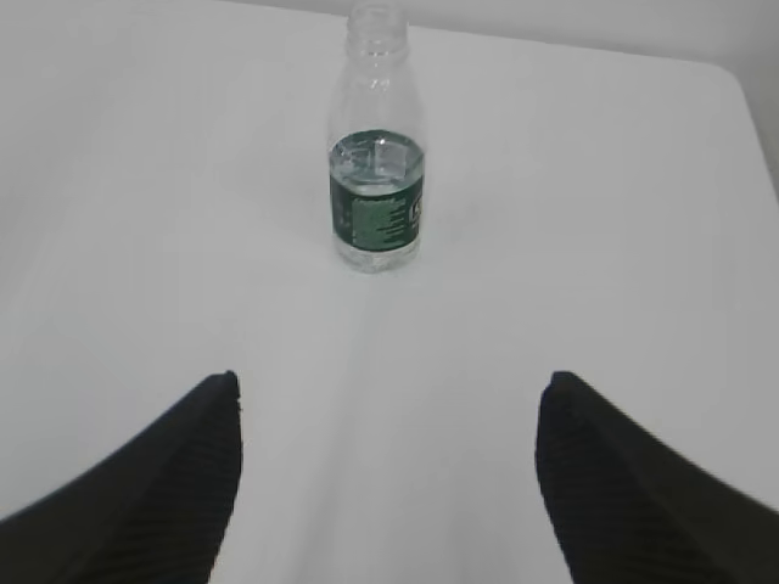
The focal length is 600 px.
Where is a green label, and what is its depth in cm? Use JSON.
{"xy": [374, 224], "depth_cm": 36.6}
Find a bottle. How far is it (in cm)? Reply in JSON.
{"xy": [377, 116], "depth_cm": 31.9}
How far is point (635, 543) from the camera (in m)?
0.08
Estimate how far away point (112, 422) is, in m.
0.34
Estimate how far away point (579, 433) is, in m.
0.10
